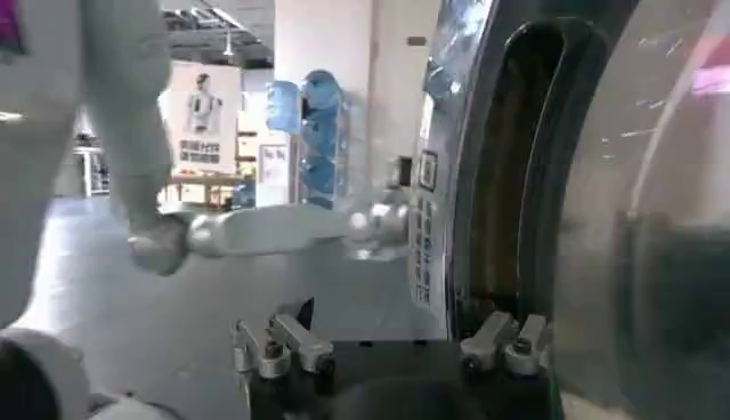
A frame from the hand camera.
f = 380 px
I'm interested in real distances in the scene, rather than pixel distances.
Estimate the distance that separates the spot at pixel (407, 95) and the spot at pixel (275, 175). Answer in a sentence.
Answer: From the spot at pixel (407, 95) to the spot at pixel (275, 175) it is 0.65 m.
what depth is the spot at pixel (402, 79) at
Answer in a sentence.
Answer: The spot at pixel (402, 79) appears at a camera distance of 1.58 m.
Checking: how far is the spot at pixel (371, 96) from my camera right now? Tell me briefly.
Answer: The spot at pixel (371, 96) sits 1.59 m from the camera.
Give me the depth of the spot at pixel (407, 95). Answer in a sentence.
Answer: The estimated depth of the spot at pixel (407, 95) from the camera is 1.59 m.
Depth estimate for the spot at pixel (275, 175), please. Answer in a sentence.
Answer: The spot at pixel (275, 175) appears at a camera distance of 1.56 m.
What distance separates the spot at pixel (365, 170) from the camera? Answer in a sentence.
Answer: From the viewpoint of this photo, the spot at pixel (365, 170) is 1.64 m away.
